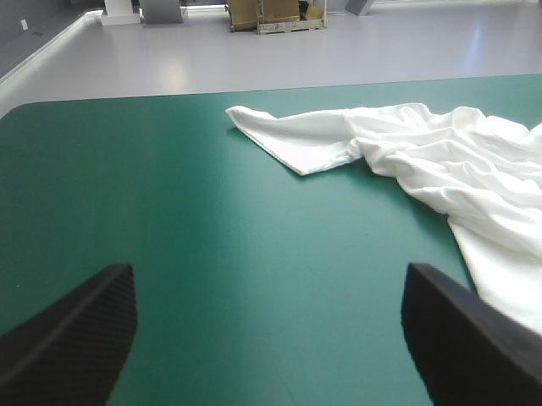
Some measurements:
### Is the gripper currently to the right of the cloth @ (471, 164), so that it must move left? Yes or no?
No

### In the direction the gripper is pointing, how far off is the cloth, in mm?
293

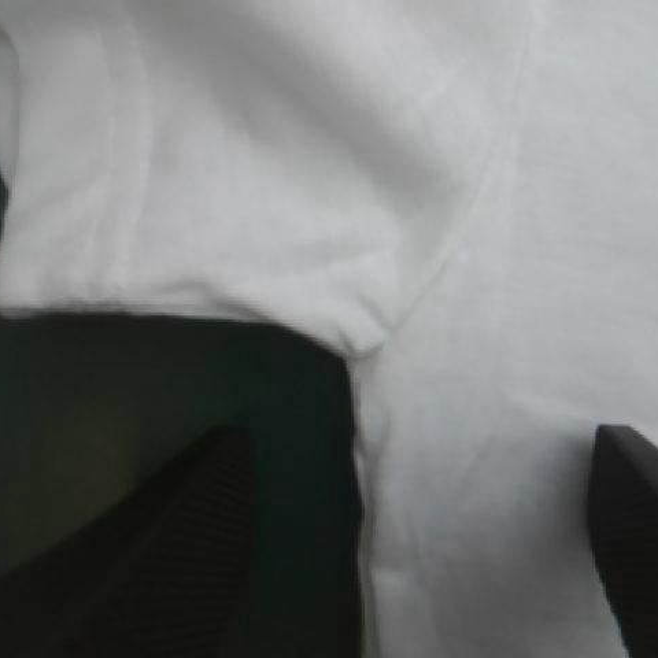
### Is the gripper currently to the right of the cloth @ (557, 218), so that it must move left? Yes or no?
No

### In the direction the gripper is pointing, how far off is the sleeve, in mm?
24

